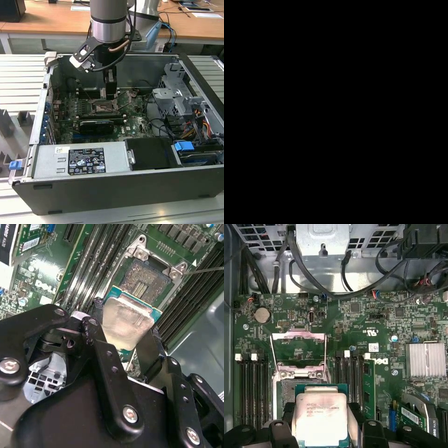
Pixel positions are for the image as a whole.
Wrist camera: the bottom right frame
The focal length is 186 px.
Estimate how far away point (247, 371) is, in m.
0.242
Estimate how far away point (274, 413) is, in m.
0.238
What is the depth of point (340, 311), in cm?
24.5
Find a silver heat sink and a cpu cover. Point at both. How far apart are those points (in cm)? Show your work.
Silver heat sink: at (424, 359), depth: about 22.6 cm
Cpu cover: at (298, 337), depth: about 24.5 cm
Difference in the image plane: about 15.9 cm
Depth difference = 24.5 - 22.6 = 1.9 cm
Straight-line distance = sqrt(difference in the image plane^2 + depth difference^2) = sqrt(15.9^2 + 1.9^2) = 16.0 cm
